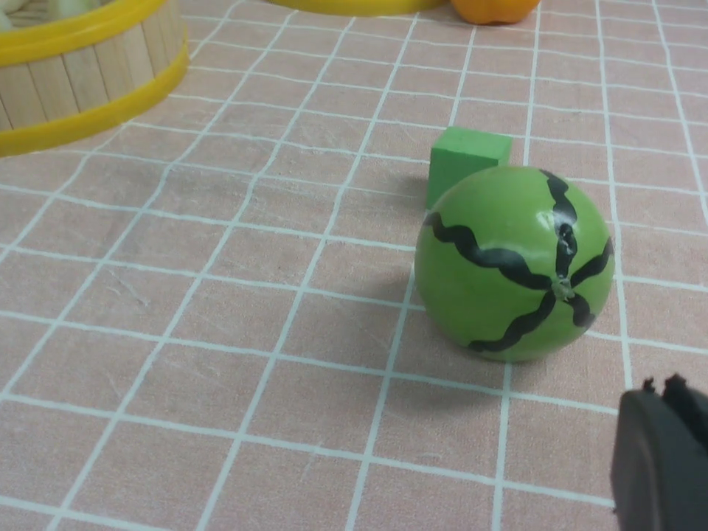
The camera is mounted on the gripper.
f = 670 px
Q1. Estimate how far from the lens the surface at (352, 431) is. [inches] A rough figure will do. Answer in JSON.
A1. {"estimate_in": 10}

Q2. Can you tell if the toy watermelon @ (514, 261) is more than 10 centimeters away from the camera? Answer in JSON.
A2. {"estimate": true}

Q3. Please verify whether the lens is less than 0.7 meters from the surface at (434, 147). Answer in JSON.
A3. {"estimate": true}

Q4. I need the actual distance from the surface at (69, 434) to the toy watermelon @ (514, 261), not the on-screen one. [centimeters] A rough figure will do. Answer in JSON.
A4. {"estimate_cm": 17}

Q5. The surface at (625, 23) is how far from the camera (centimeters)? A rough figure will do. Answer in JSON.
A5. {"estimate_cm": 52}

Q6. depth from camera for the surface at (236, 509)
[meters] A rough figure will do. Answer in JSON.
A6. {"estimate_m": 0.23}

